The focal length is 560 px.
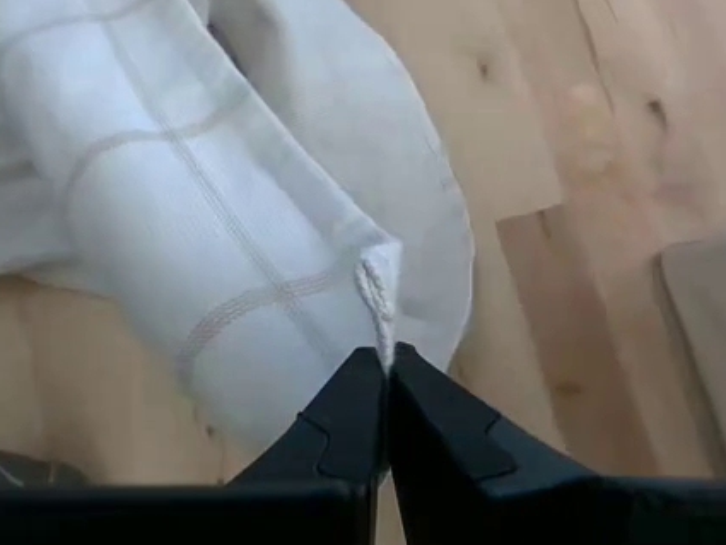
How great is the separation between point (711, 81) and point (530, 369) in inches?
8.16

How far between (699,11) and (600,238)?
0.16m

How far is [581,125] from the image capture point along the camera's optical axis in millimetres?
329

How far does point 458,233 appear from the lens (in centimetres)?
30.2

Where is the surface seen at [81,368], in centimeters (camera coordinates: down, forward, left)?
(5.2, 28.8, 15.2)

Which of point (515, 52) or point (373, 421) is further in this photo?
point (515, 52)

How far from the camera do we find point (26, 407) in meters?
0.28

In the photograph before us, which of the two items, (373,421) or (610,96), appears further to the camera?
(610,96)

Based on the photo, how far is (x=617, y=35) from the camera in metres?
0.34

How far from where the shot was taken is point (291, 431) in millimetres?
69

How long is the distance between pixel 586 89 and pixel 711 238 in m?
0.11

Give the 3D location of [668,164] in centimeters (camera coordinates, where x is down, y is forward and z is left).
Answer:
(-6.2, 32.6, -17.5)

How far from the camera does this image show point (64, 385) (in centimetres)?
28.5

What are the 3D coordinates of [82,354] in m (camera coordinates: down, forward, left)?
(0.044, 0.289, 0.151)

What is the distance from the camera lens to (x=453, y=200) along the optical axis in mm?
305

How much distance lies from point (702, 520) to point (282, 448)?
0.04 metres

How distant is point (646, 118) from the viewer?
13.06 inches

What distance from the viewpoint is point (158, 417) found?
28.4 centimetres

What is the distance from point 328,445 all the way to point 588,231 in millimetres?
286

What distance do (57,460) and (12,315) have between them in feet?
0.27
